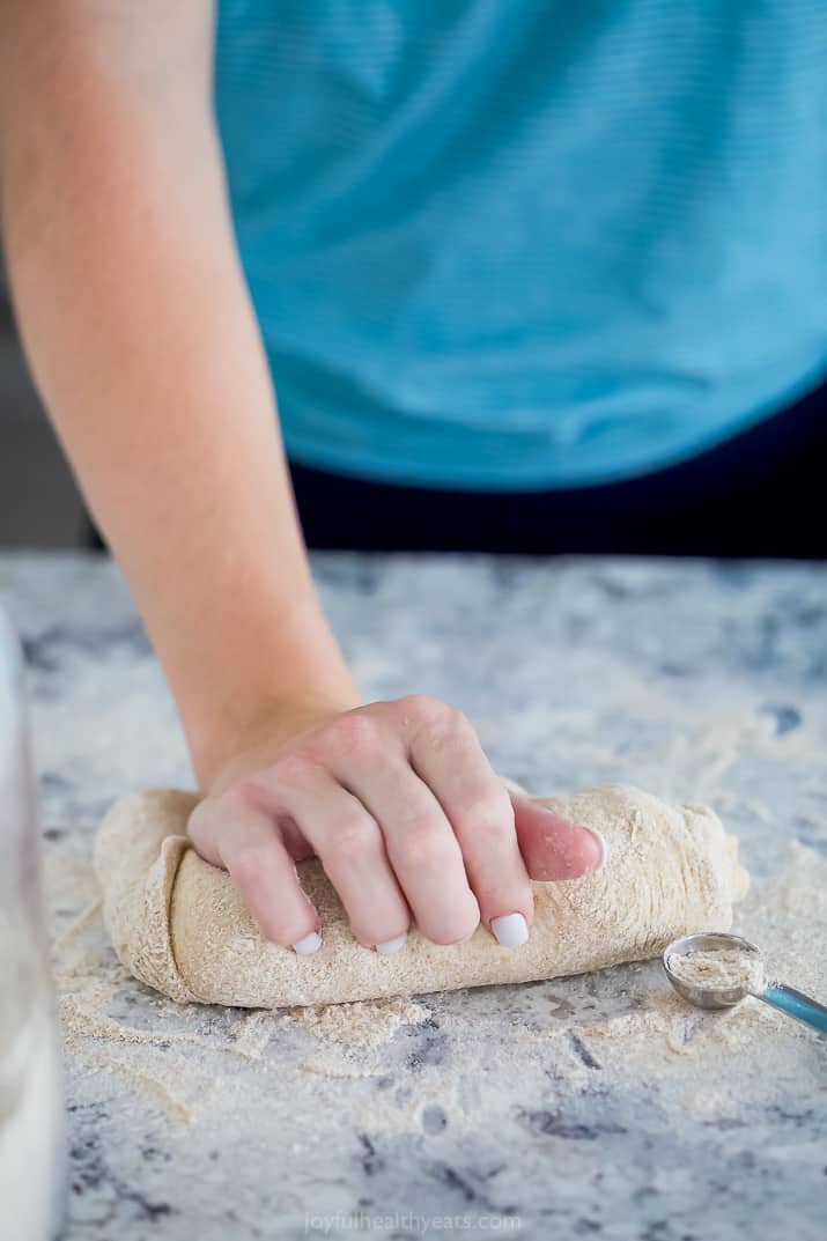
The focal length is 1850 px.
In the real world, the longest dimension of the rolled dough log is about 24.5 cm.
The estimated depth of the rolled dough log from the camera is 70.4 cm.
